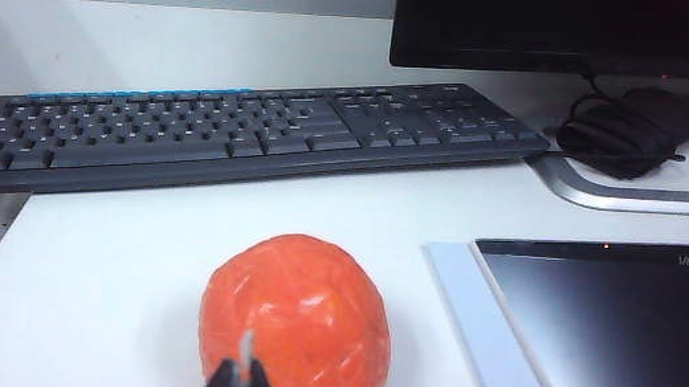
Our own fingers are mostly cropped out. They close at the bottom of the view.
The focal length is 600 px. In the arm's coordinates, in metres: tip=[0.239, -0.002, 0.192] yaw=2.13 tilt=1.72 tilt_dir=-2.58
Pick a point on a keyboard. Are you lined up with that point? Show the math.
Keyboard: pixel (225, 130)
Where the gripper would land if it went straight down: below the picture
Offset right in the picture ≈ -0.043 m
Offset up in the picture ≈ 0.348 m
Picture right, in the arm's axes = (cos(yaw), sin(yaw)) = (cos(2.13), sin(2.13)) = (-0.531, 0.848)
Picture up, in the arm's axes = (-sin(yaw), cos(yaw)) = (-0.848, -0.531)
Move = offset right × picture right + offset up × picture up = -0.043 × (-0.531, 0.848) + 0.348 × (-0.848, -0.531) = (-0.272, -0.221) m
Target = tip + move = (0.239, -0.002) + (-0.272, -0.221) = (-0.033, -0.223) m
Length of the move = √((-0.272)² + (-0.221)²) = 0.350 m
Lined up (within 0.02 m)? 0.350 ≥ 0.02, so no
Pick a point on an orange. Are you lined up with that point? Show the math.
Orange: pixel (297, 329)
Where the gripper would land if it went straight down: below the picture
Offset right in the picture ≈ 0.012 m
Offset up in the picture ≈ 0.100 m
Picture right, in the arm's axes = (cos(yaw), sin(yaw)) = (cos(2.13), sin(2.13)) = (-0.531, 0.848)
Picture up, in the arm's axes = (-sin(yaw), cos(yaw)) = (-0.848, -0.531)
Move = offset right × picture right + offset up × picture up = 0.012 × (-0.531, 0.848) + 0.100 × (-0.848, -0.531) = (-0.091, -0.043) m
Target = tip + move = (0.239, -0.002) + (-0.091, -0.043) = (0.148, -0.045) m
Length of the move = √((-0.091)² + (-0.043)²) = 0.101 m
Lined up (within 0.02 m)? 0.101 ≥ 0.02, so no
